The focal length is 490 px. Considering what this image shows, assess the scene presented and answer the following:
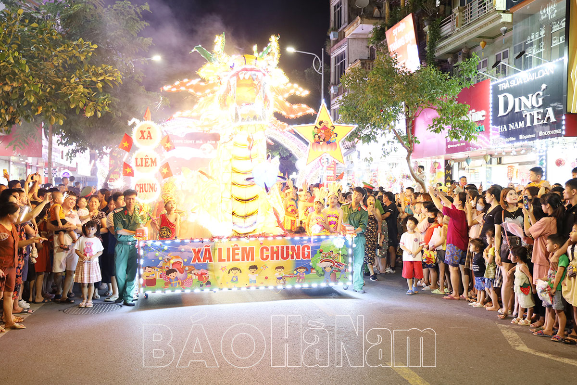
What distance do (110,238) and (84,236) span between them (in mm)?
652

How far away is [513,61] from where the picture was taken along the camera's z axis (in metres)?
16.3

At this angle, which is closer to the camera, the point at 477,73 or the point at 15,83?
the point at 15,83

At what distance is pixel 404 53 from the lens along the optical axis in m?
20.5

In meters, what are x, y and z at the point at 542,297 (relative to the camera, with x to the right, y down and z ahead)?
(3.14, 1.30, 6.12)

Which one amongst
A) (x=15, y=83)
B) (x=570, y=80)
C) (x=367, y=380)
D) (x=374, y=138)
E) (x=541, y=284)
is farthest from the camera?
(x=374, y=138)

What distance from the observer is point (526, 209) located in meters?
6.89

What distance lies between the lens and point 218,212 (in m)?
9.20

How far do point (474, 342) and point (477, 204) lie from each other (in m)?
3.16

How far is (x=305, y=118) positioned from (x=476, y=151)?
2229 centimetres

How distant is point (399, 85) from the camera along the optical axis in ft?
44.7

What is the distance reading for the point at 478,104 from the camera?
16609mm

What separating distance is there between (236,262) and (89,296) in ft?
7.76

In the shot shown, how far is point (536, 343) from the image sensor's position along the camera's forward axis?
5820 millimetres

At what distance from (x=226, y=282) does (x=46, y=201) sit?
2.99 meters

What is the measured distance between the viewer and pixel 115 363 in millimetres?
5062

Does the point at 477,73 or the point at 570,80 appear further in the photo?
the point at 477,73

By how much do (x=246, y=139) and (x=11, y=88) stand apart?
3916 mm

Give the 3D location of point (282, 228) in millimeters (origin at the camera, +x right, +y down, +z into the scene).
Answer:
(-125, 688, 9492)

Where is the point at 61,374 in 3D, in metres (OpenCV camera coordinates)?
(-2.20, 1.76, 4.78)

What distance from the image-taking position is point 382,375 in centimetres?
474

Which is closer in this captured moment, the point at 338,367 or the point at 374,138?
the point at 338,367

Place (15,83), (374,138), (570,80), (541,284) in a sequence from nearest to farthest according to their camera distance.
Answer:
(541,284) < (15,83) < (570,80) < (374,138)
